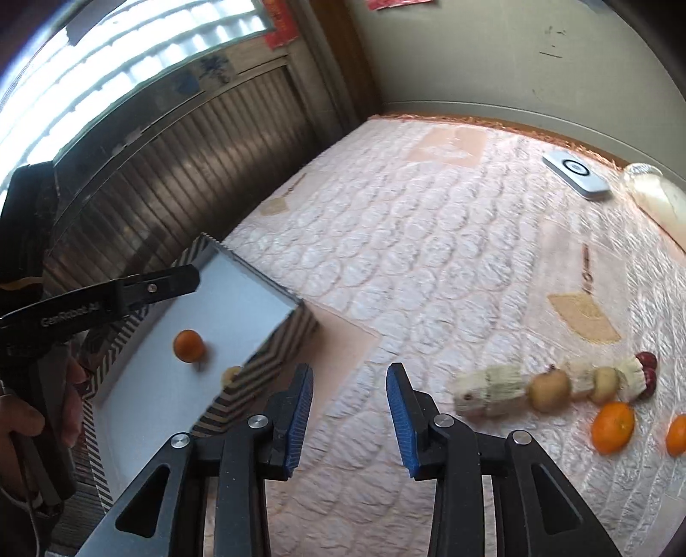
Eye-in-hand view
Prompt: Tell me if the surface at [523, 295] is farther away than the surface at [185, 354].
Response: No

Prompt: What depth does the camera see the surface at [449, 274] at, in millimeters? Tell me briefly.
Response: 201 mm or so.

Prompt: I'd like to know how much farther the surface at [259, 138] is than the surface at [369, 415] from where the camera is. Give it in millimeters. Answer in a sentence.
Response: My estimate is 276 mm.

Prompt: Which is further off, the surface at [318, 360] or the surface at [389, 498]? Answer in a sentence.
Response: The surface at [318, 360] lies farther out.

